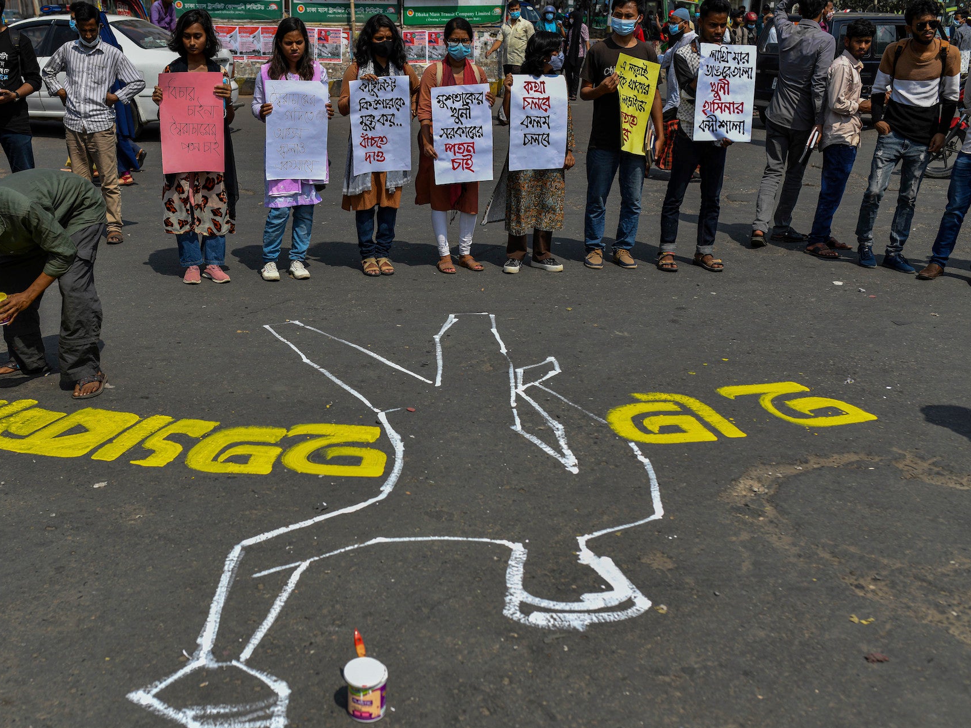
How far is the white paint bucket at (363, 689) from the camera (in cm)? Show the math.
Edge pixels: (365, 656), (365, 722)
Physical span ≈ 19.2 cm
Span in pixels = 722 - 656 = 66 px
Focal length ≈ 930 px
Distance = focal length * physical span / span in pixels = 930 * 19.2 / 66 = 270.5 cm
